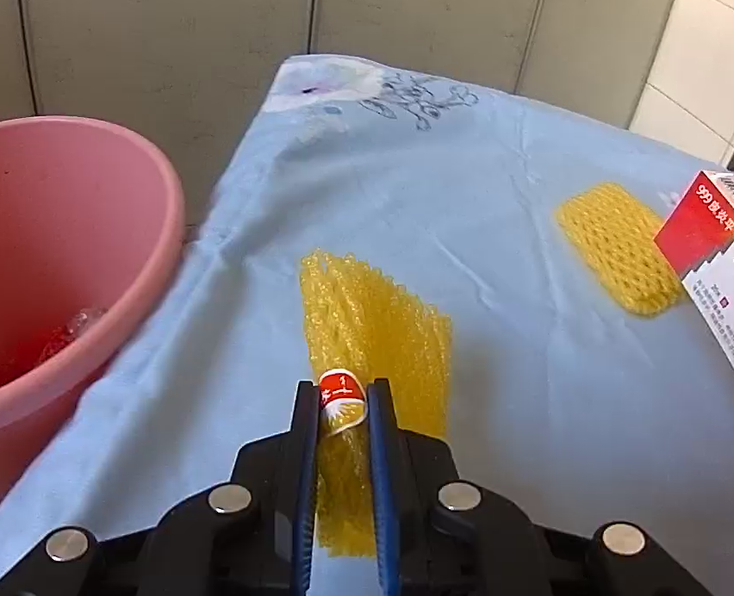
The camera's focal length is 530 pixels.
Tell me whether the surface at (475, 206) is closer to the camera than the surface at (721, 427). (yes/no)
no

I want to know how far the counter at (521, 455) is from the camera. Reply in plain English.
Looks like 0.181 m.

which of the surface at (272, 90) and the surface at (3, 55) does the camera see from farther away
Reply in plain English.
The surface at (3, 55) is the farther one.

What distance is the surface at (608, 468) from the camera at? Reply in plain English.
It's roughly 0.180 m from the lens.

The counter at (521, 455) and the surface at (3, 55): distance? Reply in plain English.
It comes to 0.734 m.

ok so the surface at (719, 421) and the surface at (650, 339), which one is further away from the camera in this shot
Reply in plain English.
The surface at (650, 339) is farther.

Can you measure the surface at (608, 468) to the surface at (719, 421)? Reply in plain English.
About 0.074 m.

